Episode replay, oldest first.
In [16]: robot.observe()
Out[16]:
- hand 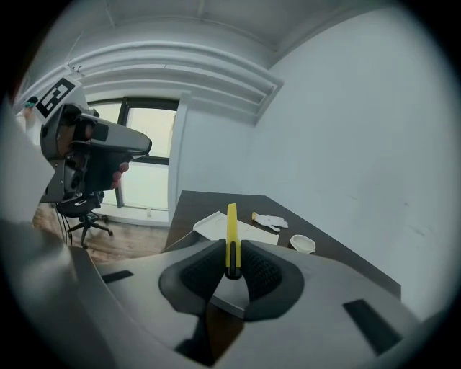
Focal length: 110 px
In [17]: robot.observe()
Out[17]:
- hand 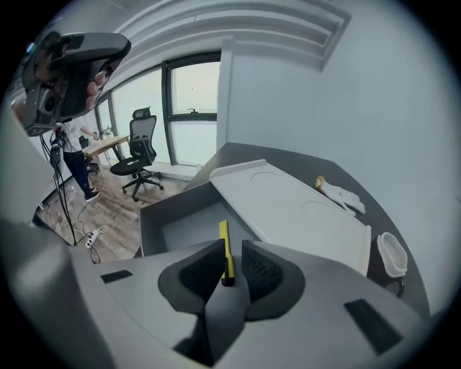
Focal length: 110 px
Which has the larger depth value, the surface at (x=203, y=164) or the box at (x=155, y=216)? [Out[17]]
The surface at (x=203, y=164)
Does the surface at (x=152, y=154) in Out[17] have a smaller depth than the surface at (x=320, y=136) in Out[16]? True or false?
False
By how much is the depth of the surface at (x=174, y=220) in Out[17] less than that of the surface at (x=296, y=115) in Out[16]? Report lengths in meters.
0.60 m
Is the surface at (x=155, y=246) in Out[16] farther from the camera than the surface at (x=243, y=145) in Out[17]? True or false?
True
